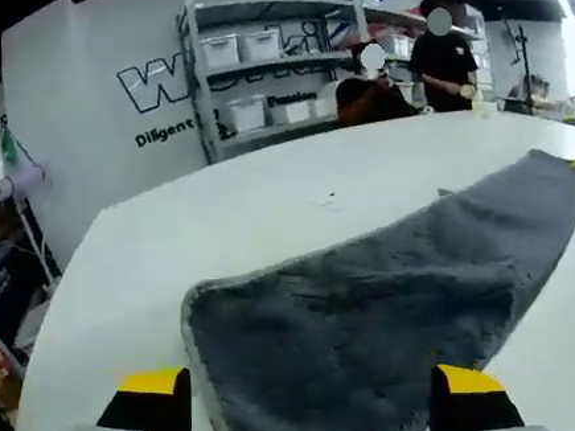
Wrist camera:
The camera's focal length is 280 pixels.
quick q: the grey towel located at (390,315) under 0.28 m from the cam?
Answer: Yes.
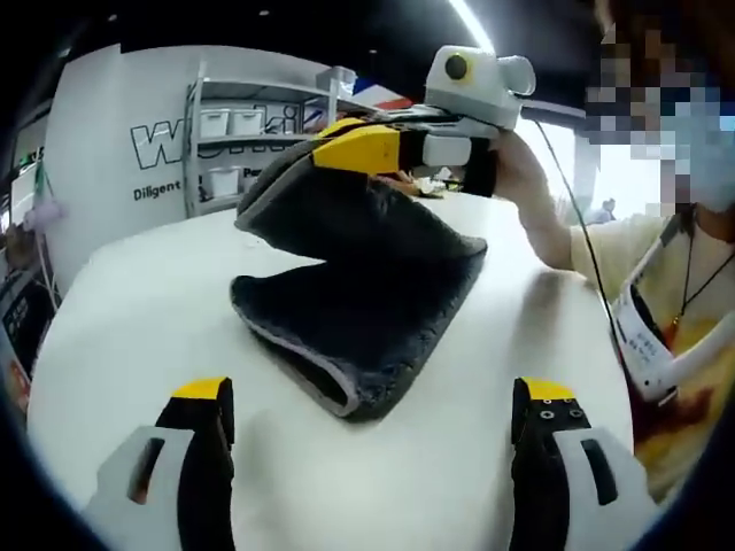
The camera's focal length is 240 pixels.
quick q: the dark grey towel located at (356,310) under 0.3 m from the cam?
Answer: Yes.
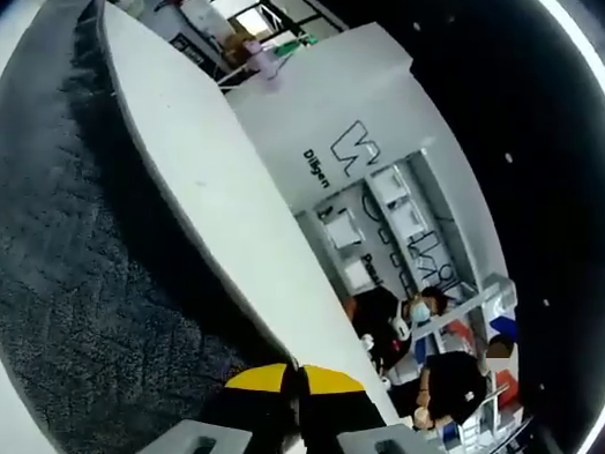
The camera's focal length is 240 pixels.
quick q: the white table located at (218,185) under 0.3 m from the cam?
Answer: No.
